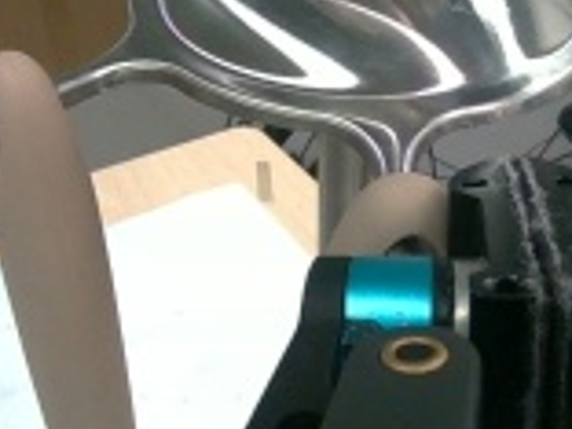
Prompt: Could you estimate how far the surface at [119, 9] is from the camera? Round it.
Response: 203 cm

Prompt: How far is it from the surface at [533, 133] over to the surface at [507, 423]? Round it.
Response: 201 cm

Prompt: Compared with the surface at [507, 423], is the surface at [533, 133] farther from the camera? (Y/N)
Response: Y

Prompt: What depth would a depth sensor at the camera report for the surface at [262, 291]? Round it.
Response: 63 cm

Prompt: I need to know if the surface at [126, 247] is closer than 50 cm to the camera. (Y/N)
Response: N

Prompt: How far does the surface at [251, 188] lie from the point of view of this shot? Round it.
Response: 75 cm

